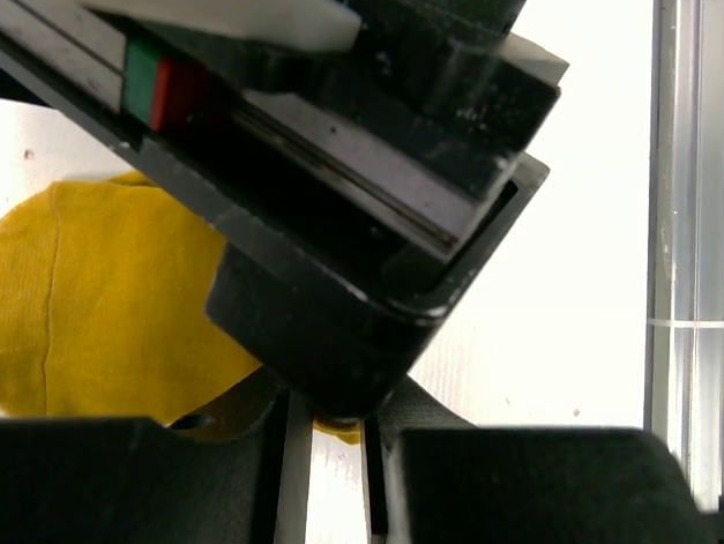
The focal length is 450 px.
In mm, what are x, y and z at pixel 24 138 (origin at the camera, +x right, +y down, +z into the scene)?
(-113, -45, 149)

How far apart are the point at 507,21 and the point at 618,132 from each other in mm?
199

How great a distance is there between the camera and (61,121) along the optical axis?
6.00 inches

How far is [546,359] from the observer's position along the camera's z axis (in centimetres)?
21.8

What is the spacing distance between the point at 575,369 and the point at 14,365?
0.231 m

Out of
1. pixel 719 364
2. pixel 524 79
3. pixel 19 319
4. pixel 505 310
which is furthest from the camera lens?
pixel 719 364

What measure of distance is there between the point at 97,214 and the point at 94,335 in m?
0.040

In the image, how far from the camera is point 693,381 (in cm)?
24.8

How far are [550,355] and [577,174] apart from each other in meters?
0.091

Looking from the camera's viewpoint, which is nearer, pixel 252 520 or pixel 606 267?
pixel 252 520

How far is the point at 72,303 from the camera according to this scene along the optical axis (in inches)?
5.66

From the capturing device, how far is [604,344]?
0.754 ft

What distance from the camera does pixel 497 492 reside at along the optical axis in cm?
3.0

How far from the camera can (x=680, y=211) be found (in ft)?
0.816

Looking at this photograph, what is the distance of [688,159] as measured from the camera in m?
0.252

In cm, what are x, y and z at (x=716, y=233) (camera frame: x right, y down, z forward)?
(20.2, -2.2, 25.6)

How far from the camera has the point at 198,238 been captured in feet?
0.489

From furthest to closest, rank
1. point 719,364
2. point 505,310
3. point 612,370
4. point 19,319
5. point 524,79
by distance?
point 719,364 → point 612,370 → point 505,310 → point 19,319 → point 524,79

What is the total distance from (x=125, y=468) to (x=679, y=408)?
29.1 cm

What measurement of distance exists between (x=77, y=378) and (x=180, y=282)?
45 mm

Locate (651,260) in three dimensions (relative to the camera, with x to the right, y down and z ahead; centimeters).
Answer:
(15.6, -0.6, 24.2)

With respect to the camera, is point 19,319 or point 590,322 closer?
point 19,319

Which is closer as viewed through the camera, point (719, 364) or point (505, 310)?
point (505, 310)
